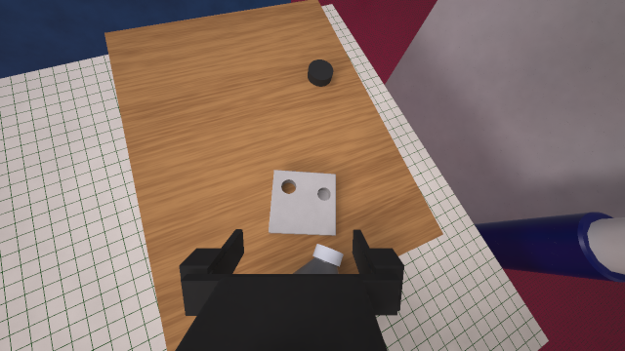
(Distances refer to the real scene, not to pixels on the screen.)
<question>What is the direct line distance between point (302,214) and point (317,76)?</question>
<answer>20.3 centimeters</answer>
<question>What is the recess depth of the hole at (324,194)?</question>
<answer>1.2 centimeters</answer>
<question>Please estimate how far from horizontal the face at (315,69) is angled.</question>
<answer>1 deg</answer>
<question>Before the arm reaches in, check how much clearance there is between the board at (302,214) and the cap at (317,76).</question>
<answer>14.4 centimeters</answer>
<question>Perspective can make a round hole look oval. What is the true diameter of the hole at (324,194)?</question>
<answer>1.6 centimeters</answer>
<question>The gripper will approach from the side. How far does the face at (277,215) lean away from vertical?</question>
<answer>90 deg</answer>
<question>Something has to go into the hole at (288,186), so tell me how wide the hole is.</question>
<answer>1.8 centimeters</answer>
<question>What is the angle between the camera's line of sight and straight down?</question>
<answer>19 deg</answer>
